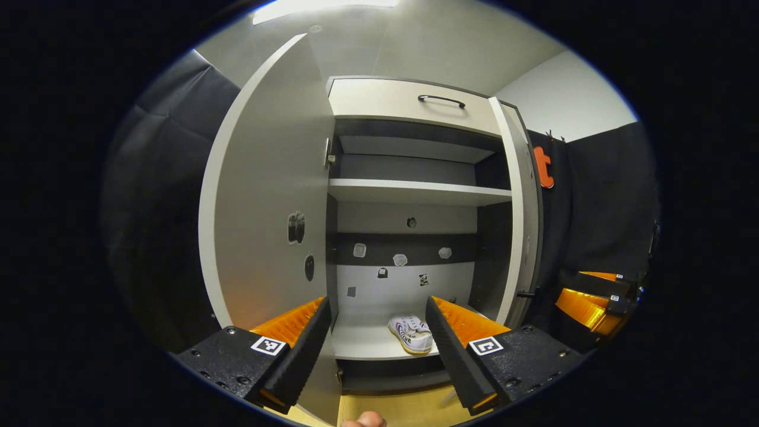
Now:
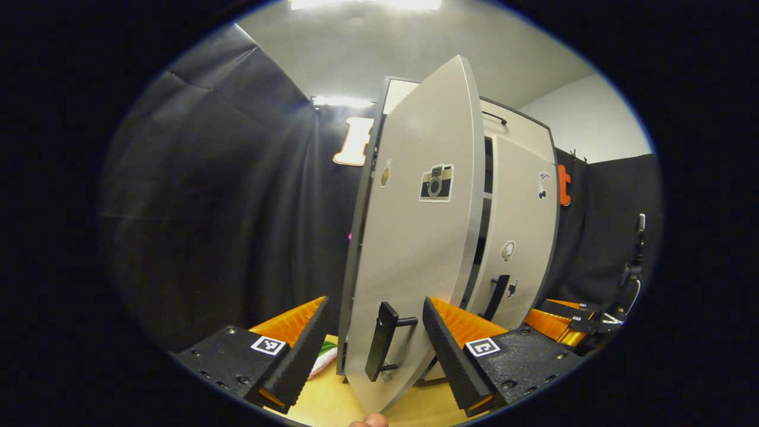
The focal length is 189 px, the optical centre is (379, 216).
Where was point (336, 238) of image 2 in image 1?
hidden
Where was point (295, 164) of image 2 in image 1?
hidden
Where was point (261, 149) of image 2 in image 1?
hidden
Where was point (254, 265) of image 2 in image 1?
hidden
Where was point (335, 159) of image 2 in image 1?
hidden
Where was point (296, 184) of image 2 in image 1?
hidden
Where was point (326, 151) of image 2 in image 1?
hidden
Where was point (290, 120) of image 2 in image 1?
hidden
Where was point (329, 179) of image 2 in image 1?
hidden
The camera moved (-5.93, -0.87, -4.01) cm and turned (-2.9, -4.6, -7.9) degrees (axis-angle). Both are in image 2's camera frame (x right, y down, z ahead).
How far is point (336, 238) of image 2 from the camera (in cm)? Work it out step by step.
Match in image 1: hidden, so can't triangulate
Depth by eye ~ 91.0 cm
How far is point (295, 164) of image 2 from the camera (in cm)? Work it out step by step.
Match in image 1: hidden, so can't triangulate
Depth by eye ~ 83.8 cm
